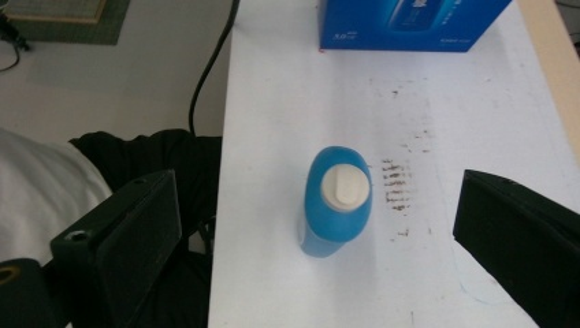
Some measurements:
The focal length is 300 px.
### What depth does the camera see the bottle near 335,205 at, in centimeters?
The bottle near 335,205 sits about 20.2 centimeters away.

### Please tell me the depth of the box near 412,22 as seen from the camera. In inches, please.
I'd say 16.8 inches.

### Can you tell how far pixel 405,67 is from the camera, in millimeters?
Roughly 472 millimeters from the viewpoint.

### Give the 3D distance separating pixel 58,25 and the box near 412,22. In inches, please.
Looks like 61.2 inches.

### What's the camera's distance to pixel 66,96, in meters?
Around 1.194 meters.

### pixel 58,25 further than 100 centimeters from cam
Yep.

